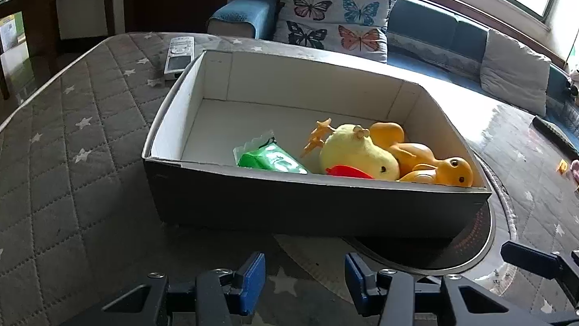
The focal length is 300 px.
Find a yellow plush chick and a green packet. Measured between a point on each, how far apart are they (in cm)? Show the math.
Yellow plush chick: at (349, 146), depth ≈ 25.6 cm
Green packet: at (255, 155), depth ≈ 25.3 cm
Offset in the image plane ≈ 8.1 cm
Depth offset = 25.6 - 25.3 = 0.3 cm
Total distance = √(offset in the image plane² + depth offset²) = √(8.1² + 0.3²) = 8.1 cm
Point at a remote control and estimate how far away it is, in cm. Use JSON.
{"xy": [182, 46], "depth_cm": 44.7}
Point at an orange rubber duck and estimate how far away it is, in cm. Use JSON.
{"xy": [418, 164], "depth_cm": 26.1}
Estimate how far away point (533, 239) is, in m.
0.291
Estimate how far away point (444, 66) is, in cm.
169.1
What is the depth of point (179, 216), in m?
0.219
